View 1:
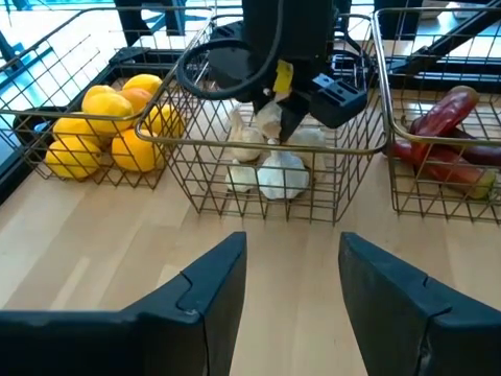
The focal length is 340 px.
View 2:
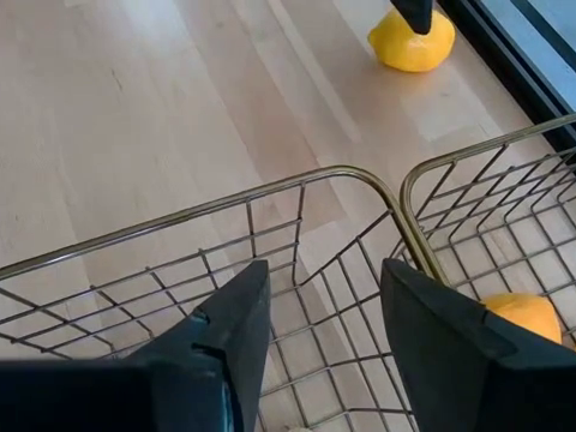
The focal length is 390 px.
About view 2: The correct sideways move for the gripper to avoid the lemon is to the left.
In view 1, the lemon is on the left.
